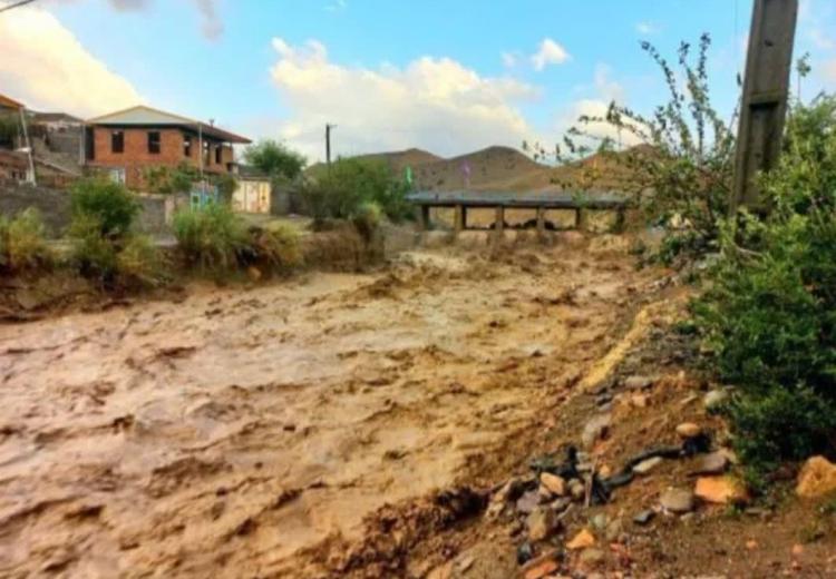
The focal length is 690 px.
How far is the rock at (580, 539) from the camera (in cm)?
286.1
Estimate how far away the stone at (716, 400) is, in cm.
345.5
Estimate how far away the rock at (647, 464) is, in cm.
330.1
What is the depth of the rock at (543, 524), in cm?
316.4
